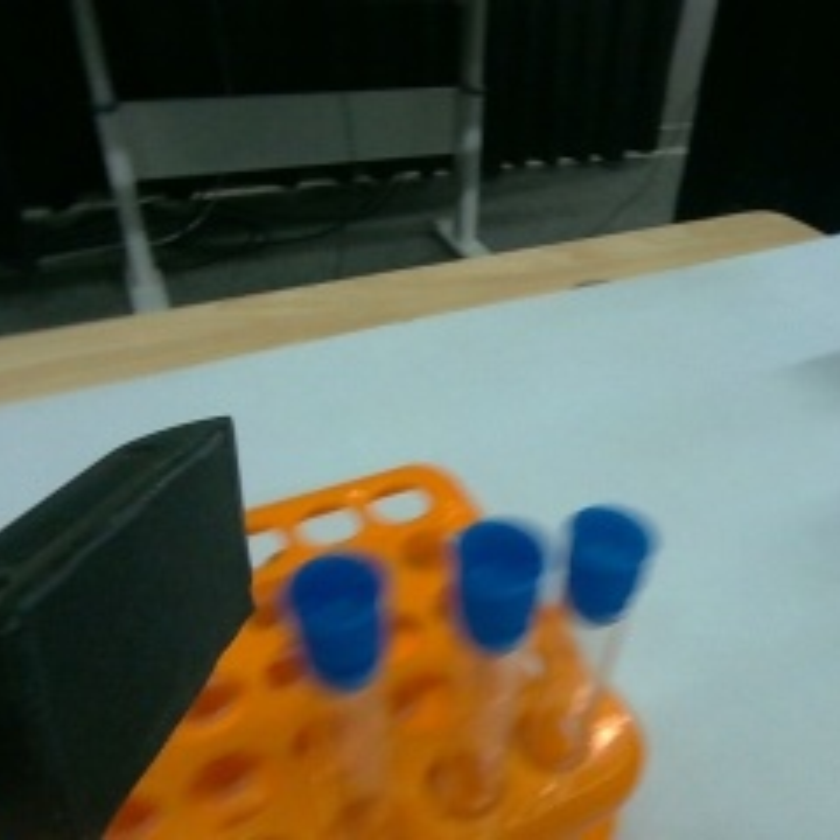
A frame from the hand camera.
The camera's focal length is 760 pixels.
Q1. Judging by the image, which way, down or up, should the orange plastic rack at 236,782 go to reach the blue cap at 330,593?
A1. up

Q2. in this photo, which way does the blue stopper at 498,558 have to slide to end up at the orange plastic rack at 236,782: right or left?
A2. left

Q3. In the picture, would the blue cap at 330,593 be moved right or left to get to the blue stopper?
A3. right

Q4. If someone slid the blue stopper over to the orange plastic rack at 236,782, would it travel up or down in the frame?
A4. down

